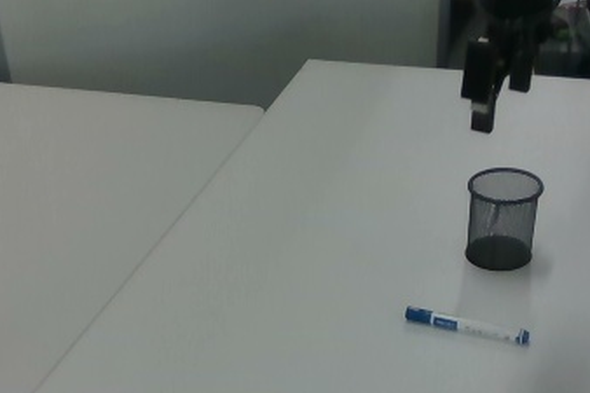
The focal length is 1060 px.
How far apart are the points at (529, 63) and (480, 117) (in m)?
0.10
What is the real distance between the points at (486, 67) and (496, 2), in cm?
5.8
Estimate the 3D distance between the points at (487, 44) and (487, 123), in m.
0.09
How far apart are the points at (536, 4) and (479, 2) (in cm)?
5.2
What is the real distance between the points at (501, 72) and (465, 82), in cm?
3.9
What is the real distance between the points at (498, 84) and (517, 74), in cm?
9.7
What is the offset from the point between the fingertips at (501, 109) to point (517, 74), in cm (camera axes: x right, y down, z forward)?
2.0, -3.9, 1.5
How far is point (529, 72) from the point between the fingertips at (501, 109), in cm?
4.9
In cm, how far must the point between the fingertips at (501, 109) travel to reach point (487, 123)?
5.1
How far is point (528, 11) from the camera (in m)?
0.97
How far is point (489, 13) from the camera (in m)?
0.98
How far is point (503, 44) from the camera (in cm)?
99.1
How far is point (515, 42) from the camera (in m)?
1.00
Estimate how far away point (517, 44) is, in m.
1.00
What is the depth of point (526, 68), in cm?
108.4
